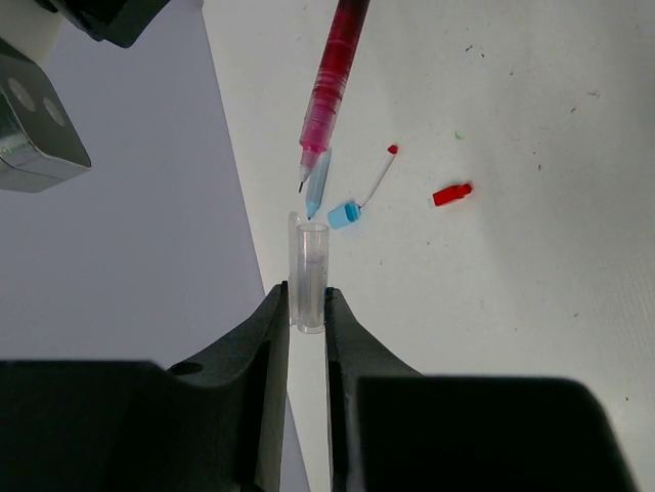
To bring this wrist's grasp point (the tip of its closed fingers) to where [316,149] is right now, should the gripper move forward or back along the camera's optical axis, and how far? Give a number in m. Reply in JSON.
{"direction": "back", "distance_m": 0.027}

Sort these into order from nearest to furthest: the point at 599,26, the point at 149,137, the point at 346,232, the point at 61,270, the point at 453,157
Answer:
1. the point at 599,26
2. the point at 453,157
3. the point at 346,232
4. the point at 61,270
5. the point at 149,137

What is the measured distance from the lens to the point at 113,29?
125 mm

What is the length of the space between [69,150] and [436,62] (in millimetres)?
313

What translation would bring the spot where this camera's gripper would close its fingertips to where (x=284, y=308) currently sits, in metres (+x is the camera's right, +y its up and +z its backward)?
(-0.007, 0.000, 0.027)

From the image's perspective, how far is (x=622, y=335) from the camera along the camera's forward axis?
0.26 metres

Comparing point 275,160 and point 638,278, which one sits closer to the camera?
point 638,278

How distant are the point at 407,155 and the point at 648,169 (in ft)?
0.65

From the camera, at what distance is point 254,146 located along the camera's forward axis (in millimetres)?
684

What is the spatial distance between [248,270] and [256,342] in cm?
65.0

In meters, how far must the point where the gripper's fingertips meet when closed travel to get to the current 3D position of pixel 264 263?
0.58

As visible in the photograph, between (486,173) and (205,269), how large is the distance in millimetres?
507

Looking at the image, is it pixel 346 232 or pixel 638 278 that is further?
pixel 346 232

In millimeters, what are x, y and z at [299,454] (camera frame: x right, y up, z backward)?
(-47, -360, -698)

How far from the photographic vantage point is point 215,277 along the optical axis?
0.69 metres

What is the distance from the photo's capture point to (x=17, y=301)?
1.789 ft

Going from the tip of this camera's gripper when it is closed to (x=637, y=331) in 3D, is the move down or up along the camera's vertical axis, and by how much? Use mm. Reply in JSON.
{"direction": "down", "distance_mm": 35}

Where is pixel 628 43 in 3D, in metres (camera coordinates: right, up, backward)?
(0.179, 0.121, -0.234)

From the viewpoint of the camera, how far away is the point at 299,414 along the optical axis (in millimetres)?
686

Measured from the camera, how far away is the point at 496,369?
0.34 m

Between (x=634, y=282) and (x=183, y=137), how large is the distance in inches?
27.34

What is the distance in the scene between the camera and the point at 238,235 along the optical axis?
2.413 ft

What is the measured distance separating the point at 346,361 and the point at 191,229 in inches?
25.95

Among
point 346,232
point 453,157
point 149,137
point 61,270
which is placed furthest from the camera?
point 149,137

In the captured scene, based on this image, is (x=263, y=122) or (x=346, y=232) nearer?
(x=346, y=232)

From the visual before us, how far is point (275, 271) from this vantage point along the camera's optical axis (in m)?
0.68

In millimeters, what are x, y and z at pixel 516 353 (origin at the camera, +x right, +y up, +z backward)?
(155, -85, -324)
